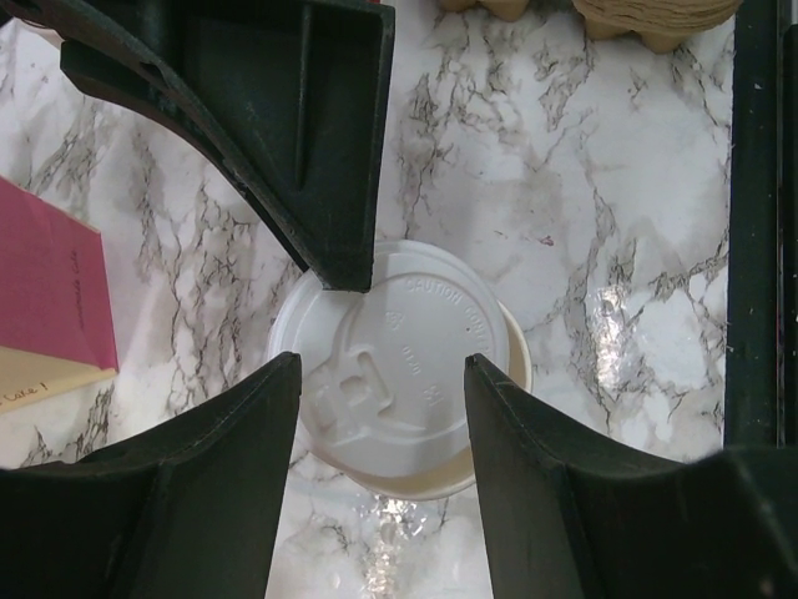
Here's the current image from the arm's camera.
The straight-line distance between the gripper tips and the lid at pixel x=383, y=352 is 2 centimetres.
